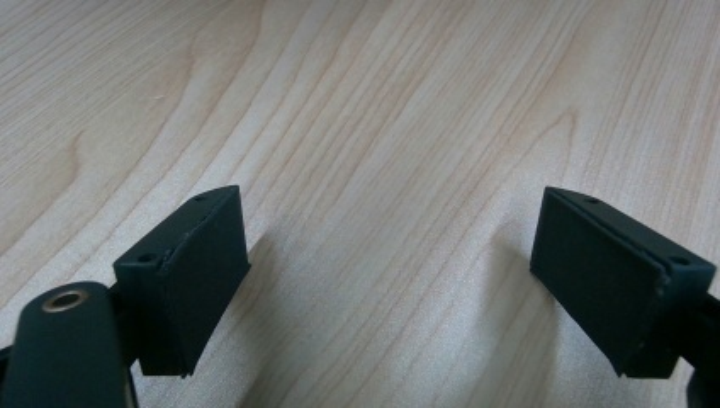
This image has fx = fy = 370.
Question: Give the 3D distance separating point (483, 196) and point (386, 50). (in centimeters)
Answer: 6.8 centimeters

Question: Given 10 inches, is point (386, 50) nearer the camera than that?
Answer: Yes

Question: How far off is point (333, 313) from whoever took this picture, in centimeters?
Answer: 9.7 centimeters

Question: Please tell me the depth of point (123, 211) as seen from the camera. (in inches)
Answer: 4.3 inches

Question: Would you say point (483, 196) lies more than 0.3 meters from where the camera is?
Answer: No

